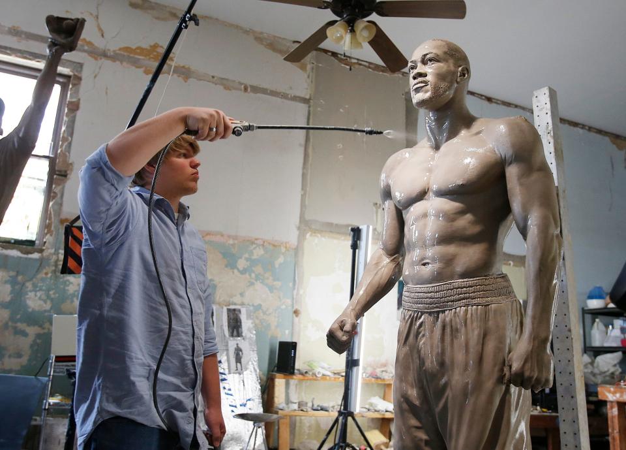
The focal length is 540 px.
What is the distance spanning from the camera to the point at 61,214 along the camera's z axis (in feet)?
13.9

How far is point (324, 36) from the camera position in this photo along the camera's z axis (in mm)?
3637

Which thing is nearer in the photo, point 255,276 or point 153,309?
point 153,309

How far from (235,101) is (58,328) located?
8.44 feet

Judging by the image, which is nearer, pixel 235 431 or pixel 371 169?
pixel 235 431

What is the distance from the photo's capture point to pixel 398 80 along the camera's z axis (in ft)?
19.6

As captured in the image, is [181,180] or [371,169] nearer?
[181,180]

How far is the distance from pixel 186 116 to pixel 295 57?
2.83 metres

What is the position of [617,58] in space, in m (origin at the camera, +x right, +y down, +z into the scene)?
(3.19, -1.74, 5.69)

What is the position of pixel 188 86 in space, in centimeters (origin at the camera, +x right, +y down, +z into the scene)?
(-112, -125, 489)

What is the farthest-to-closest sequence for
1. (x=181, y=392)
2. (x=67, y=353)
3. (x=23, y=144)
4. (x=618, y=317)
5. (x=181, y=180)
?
1. (x=618, y=317)
2. (x=67, y=353)
3. (x=23, y=144)
4. (x=181, y=180)
5. (x=181, y=392)

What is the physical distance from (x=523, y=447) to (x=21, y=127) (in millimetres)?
2259

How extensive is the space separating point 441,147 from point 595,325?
217 inches

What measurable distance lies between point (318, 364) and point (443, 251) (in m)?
3.58

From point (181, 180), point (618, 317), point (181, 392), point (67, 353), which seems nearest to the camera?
point (181, 392)

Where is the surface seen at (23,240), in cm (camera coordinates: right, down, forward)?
(-222, 12, 416)

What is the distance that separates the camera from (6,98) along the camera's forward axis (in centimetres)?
437

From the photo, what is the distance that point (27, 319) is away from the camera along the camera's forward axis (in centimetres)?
397

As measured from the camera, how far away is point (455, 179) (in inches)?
61.9

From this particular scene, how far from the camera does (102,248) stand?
1.45m

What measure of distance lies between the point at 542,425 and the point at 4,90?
17.7 feet

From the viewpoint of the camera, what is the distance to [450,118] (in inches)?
67.4

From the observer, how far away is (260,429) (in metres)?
4.07
